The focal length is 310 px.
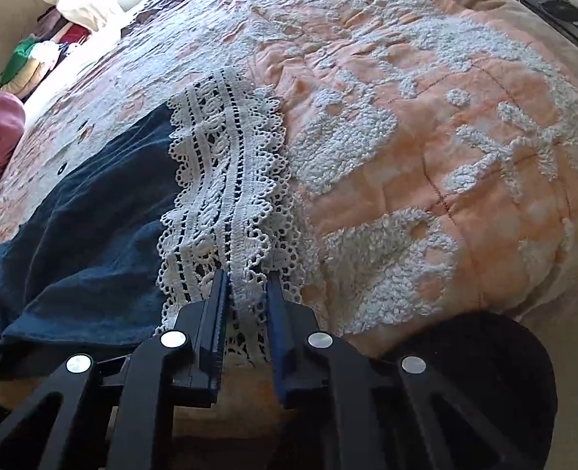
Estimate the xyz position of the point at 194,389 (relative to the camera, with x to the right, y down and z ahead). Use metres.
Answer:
(-0.021, 0.038, 0.065)

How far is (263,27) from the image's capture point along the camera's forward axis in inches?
11.70

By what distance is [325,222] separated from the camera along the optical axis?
0.15 metres

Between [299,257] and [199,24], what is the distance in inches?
19.20

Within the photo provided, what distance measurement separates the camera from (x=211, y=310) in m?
0.09

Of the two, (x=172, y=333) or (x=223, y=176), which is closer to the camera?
(x=172, y=333)

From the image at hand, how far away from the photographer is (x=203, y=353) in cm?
7.5

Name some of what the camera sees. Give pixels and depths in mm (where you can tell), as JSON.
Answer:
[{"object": "lace hem", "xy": [228, 174]}, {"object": "pants", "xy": [88, 236], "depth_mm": 187}]

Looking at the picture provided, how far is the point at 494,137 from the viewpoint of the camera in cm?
13.5

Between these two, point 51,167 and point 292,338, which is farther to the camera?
point 51,167

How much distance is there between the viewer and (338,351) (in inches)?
3.02

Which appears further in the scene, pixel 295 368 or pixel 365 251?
pixel 365 251

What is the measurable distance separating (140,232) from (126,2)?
300.3cm

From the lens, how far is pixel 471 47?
0.542 ft

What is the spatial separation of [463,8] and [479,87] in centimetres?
13.9

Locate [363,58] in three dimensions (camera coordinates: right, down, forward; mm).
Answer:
(63, -134, 207)

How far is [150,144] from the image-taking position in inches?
7.67

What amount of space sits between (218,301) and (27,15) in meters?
3.33
